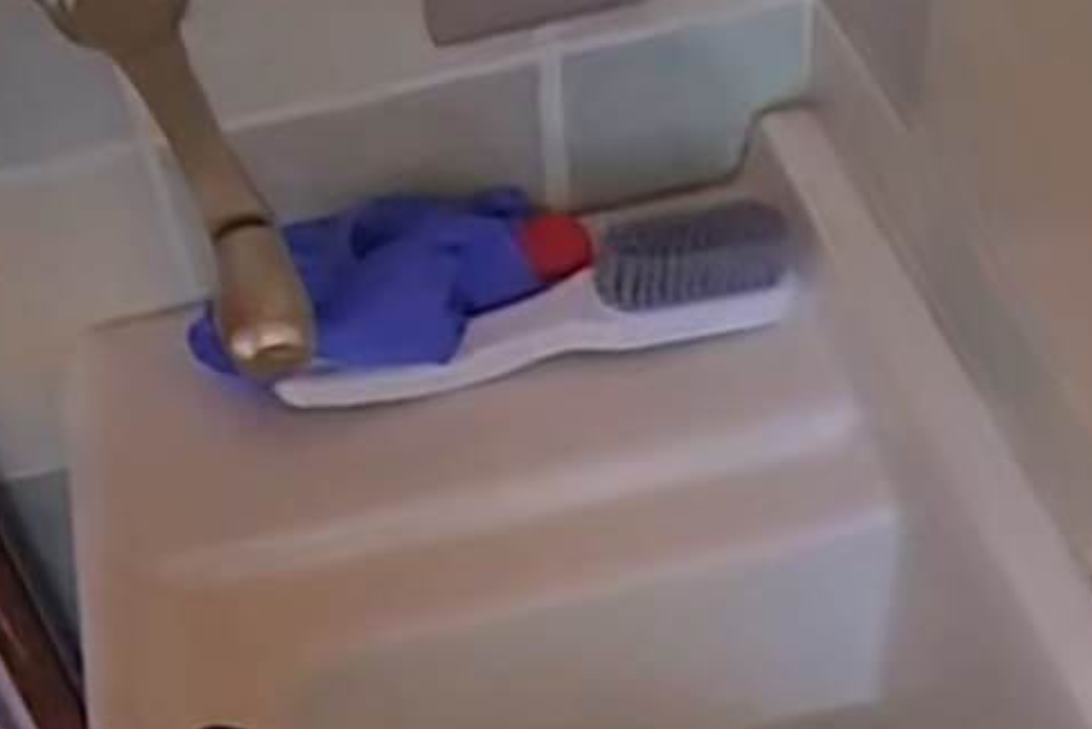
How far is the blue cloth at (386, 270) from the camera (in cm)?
61.1
